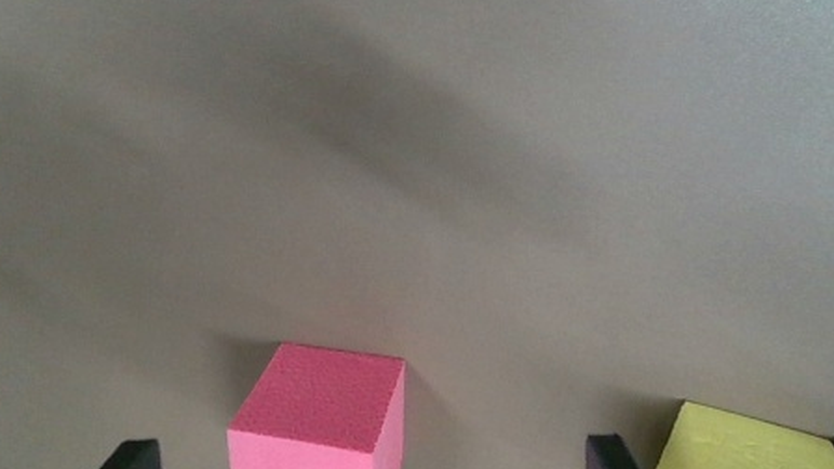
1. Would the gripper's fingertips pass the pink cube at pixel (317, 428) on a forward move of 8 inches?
Yes.
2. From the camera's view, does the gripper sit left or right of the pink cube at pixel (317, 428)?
Right.
